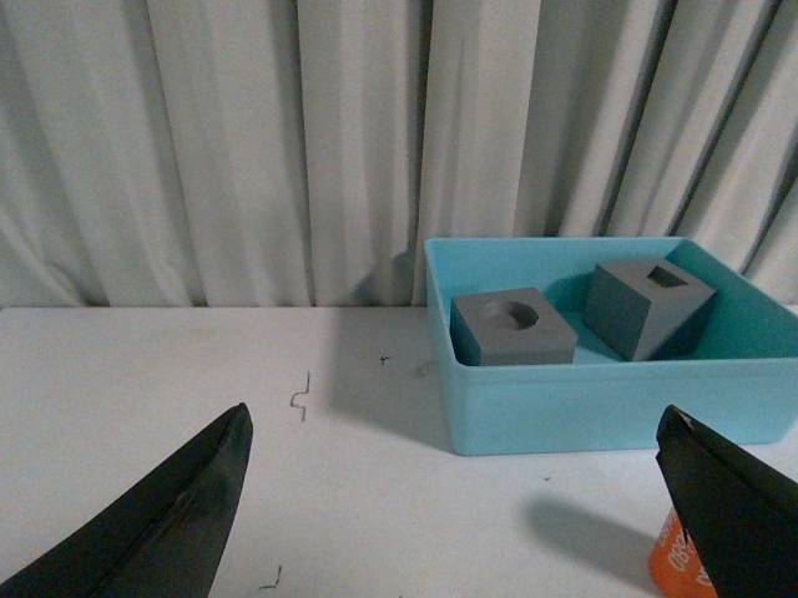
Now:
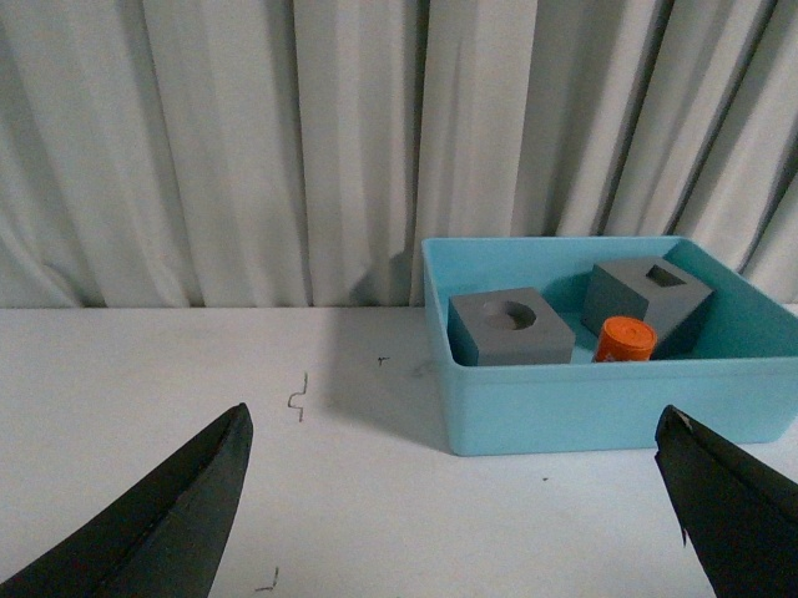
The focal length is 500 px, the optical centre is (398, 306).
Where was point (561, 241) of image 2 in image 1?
[563, 241]
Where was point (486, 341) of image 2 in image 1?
[489, 342]
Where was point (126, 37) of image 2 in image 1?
[131, 36]
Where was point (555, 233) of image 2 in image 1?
[557, 234]
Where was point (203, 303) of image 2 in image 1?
[206, 302]
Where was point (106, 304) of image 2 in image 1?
[109, 303]
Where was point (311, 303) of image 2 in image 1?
[313, 303]
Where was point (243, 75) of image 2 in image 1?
[247, 74]
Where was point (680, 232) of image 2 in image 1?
[682, 233]
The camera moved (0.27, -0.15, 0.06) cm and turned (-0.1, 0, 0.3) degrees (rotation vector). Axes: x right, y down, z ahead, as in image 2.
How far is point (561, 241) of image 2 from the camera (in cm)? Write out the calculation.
In image 1: (563, 241)
Lens distortion: small
Corrected for the turn = (563, 241) rotated by (0.1, 0, -0.3) degrees = (563, 239)
Shift in x = 563 - 561 = 2 px, too small to triangulate
Estimated depth: about 57.1 cm
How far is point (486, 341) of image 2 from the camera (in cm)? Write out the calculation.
In image 1: (489, 342)
Lens distortion: small
Corrected for the turn = (489, 342) rotated by (0.1, 0, -0.3) degrees = (489, 341)
Shift in x = 489 - 486 = 3 px, too small to triangulate
Estimated depth: about 42.8 cm
